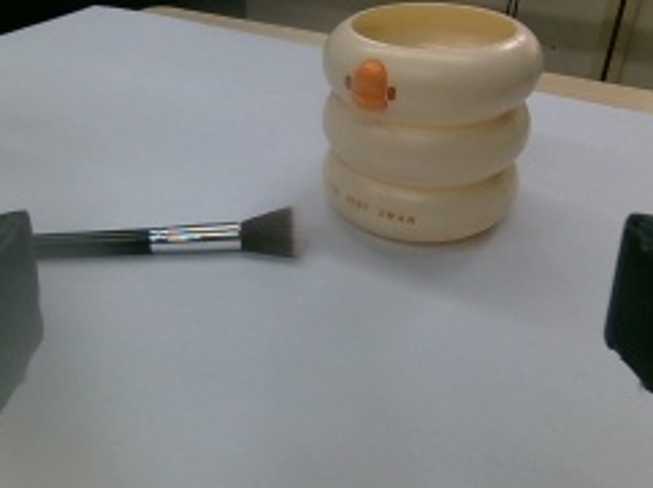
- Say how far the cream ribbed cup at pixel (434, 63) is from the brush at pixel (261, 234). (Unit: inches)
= 4.4
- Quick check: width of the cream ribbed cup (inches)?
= 3.8
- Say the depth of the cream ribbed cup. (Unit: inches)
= 9.7
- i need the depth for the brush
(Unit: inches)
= 11.4
